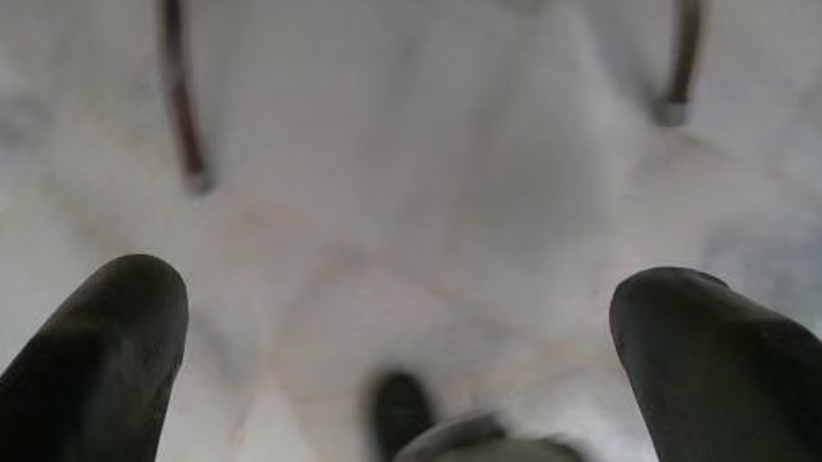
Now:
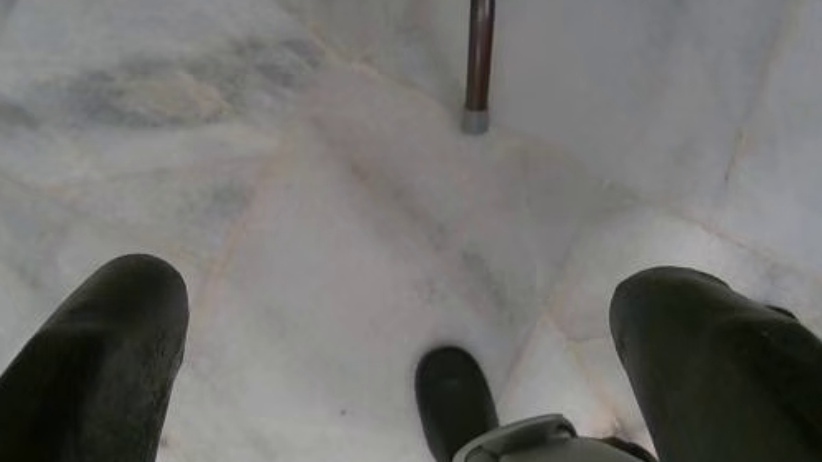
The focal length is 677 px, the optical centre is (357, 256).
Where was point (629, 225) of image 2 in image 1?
[354, 286]
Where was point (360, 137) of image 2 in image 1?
[89, 197]
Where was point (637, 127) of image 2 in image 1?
[364, 189]
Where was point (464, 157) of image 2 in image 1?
[191, 218]
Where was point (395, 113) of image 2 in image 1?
[124, 173]
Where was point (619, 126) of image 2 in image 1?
[346, 187]
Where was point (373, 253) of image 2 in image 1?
hidden
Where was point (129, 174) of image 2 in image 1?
out of view
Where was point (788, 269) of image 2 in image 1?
[509, 330]
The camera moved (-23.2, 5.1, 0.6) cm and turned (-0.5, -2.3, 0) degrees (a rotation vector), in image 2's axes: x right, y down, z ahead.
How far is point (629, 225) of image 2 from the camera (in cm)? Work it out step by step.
Same point in image 1: (354, 286)
Lens distortion: small
Without the rotation = (354, 286) rotated by (0.5, 2.3, 0) degrees = (381, 280)
Parallax in x = 381 − 629 = -248 px
Pixels from centre = 381 − 357 = 24 px
Depth = (focal length × move right − pixels from centre × move ahead) / parallax = (677 × (-23.2) − 24 × 0.6) / (-248) = (-15706.4 − 14.4) / (-248) = -15720.8 / (-248) = 63.4 cm
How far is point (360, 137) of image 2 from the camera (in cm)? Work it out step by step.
Same point in image 1: (89, 197)
Lens distortion: small
Without the rotation = (89, 197) rotated by (0.5, 2.3, 0) degrees = (120, 192)
Parallax in x = 120 − 360 = -240 px
Pixels from centre = 120 − 357 = -237 px
Depth = (focal length × move right − pixels from centre × move ahead) / parallax = (677 × (-23.2) − (-237) × 0.6) / (-240) = (-15706.4 − (-142.2)) / (-240) = -15564.2 / (-240) = 64.9 cm
